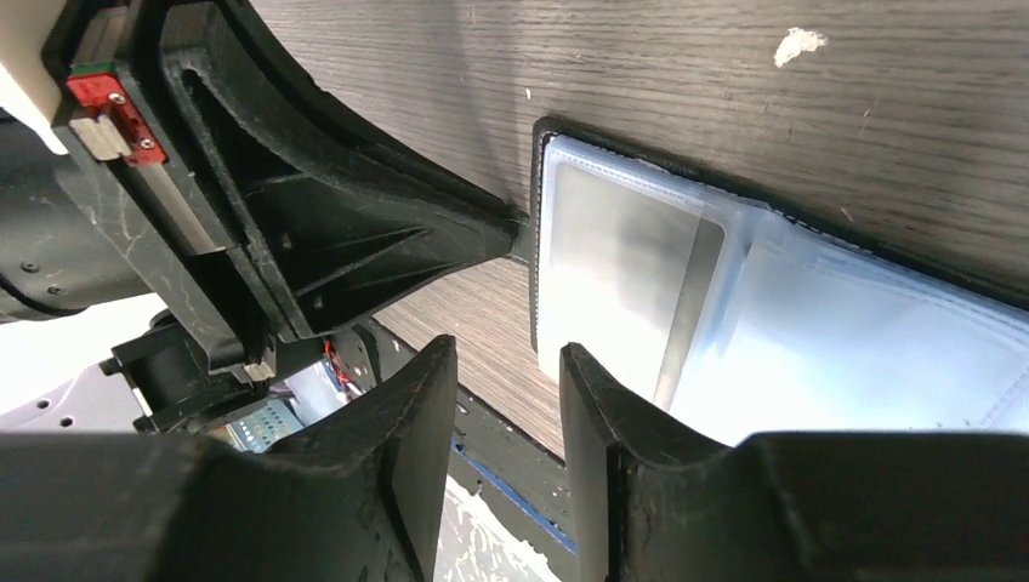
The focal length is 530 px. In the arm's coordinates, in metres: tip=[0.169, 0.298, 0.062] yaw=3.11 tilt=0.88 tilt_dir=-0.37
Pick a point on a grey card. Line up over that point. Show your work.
Grey card: at (613, 268)
Spot straight below the gripper: (599, 298)
Offset right in the picture: about 0.005 m
Offset up in the picture: about 0.013 m
Picture right, in the arm's axes = (cos(yaw), sin(yaw)) = (cos(3.11), sin(3.11)) = (-1.000, 0.032)
Picture up, in the arm's axes = (-sin(yaw), cos(yaw)) = (-0.032, -1.000)
Move = offset right * picture right + offset up * picture up = 0.005 * (-1.000, 0.032) + 0.013 * (-0.032, -1.000) = (-0.005, -0.013) m
Goal = tip + move = (0.169, 0.298) + (-0.005, -0.013) = (0.164, 0.285) m
Distance to move = sqrt((-0.005)^2 + (-0.013)^2) = 0.014 m
Lined up to begin with (within 0.02 m)? 0.014 < 0.02, so yes
